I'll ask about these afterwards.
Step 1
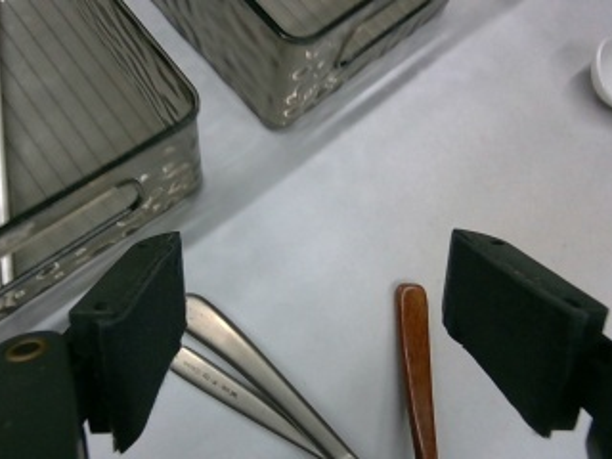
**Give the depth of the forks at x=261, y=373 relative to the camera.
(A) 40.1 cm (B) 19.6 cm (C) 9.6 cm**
B

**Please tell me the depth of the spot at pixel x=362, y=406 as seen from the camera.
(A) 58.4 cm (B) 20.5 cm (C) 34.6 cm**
B

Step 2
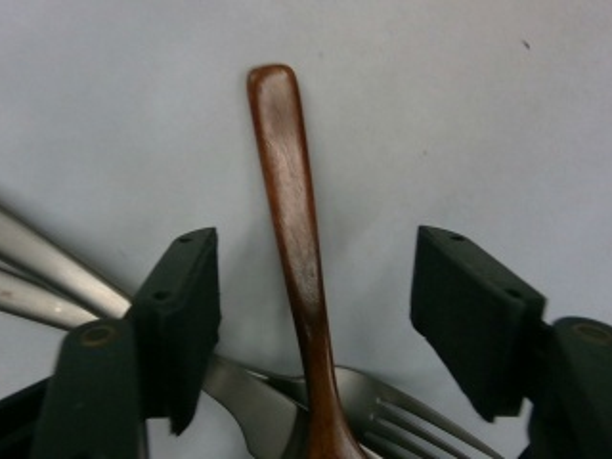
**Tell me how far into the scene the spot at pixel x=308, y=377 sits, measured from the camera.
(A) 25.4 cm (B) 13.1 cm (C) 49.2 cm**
B

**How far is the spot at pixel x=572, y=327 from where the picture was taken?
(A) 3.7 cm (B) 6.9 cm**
B

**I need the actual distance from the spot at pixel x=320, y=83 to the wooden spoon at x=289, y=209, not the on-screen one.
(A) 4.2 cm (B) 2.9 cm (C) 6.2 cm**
A

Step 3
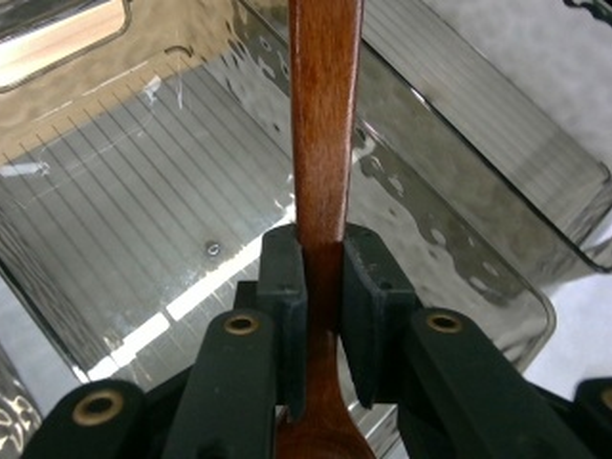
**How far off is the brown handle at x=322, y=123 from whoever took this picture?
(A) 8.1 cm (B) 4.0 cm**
A

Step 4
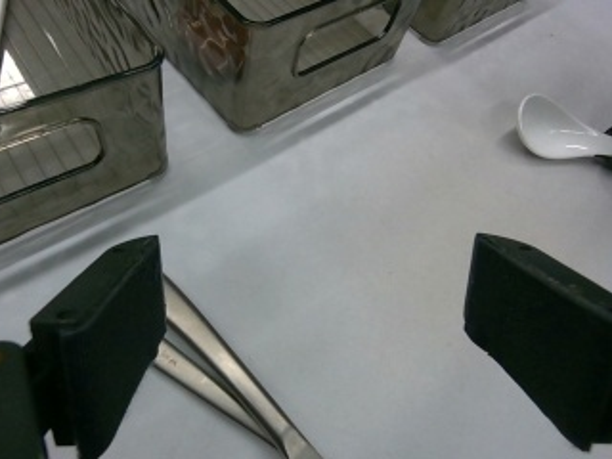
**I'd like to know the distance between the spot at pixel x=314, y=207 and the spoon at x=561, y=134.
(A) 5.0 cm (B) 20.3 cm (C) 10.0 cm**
B

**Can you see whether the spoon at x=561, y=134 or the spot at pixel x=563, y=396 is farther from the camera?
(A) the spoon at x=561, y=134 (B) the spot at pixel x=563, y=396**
A

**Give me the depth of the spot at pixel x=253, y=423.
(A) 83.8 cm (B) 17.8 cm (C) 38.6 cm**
B

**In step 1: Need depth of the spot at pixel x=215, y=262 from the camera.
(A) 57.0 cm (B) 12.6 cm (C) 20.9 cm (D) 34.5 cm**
C

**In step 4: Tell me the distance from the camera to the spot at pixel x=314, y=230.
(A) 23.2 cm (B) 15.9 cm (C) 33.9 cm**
A

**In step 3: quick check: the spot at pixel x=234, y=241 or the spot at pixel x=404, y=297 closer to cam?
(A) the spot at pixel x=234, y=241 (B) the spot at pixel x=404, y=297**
B

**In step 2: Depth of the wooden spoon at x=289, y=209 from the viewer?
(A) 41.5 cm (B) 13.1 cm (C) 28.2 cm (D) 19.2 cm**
B

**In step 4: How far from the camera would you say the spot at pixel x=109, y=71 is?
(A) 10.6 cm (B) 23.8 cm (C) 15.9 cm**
B

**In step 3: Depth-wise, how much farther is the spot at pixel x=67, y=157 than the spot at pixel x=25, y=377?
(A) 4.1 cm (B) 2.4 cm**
A

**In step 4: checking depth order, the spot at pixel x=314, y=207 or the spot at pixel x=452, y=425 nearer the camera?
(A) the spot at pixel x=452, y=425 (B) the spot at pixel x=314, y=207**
A

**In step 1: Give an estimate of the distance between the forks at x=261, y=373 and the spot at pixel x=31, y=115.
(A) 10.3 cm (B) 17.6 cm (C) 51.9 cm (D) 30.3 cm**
B

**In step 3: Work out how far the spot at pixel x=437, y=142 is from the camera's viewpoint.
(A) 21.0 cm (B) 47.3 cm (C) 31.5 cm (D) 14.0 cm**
A

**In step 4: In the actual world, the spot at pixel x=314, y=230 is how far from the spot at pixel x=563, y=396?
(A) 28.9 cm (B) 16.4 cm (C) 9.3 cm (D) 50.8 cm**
B

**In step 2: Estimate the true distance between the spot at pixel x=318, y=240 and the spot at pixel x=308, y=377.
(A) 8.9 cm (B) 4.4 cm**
B

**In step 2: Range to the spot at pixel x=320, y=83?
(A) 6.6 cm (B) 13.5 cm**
B

